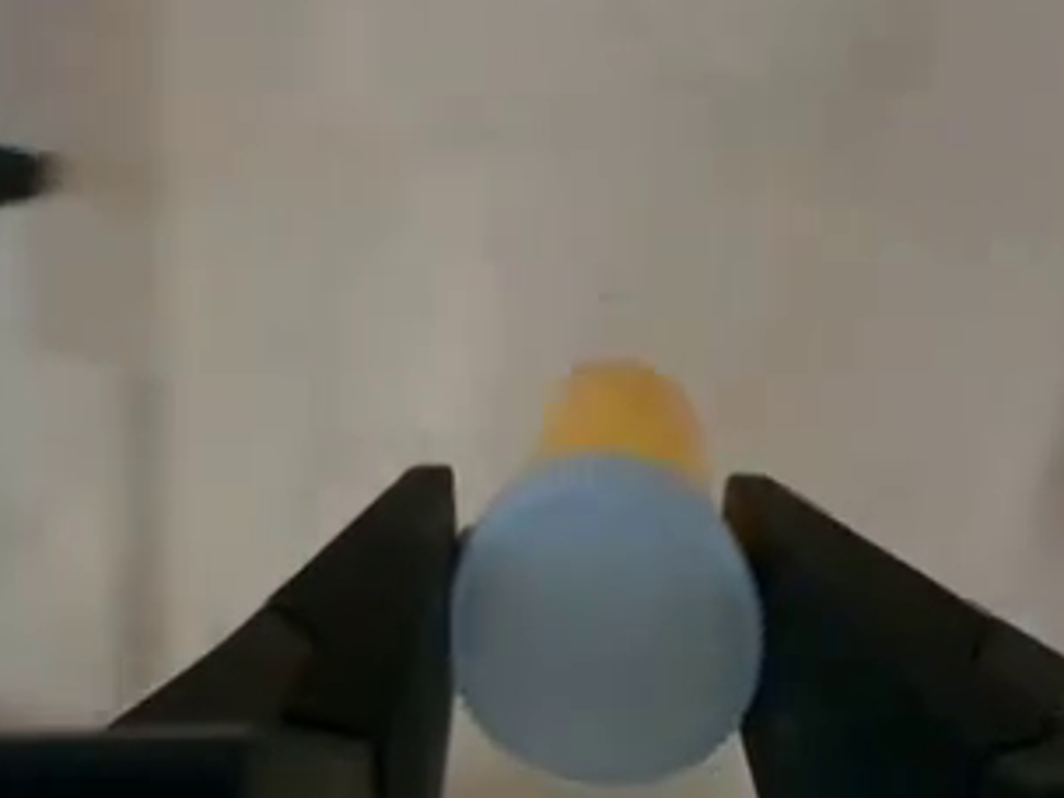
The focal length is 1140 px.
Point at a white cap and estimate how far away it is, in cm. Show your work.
Position in the image: (607, 628)
Endpoints: (607, 456), (607, 782)
Size in the image = 782 - 456 = 326 px
Real size ≈ 2.4 cm
Depth = focal length × real size / size in the image = 1140 × 2.4 / 326 = 8.4 cm
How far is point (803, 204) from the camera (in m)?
0.284
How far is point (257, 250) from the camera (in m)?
0.326
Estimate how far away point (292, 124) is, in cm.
31.5
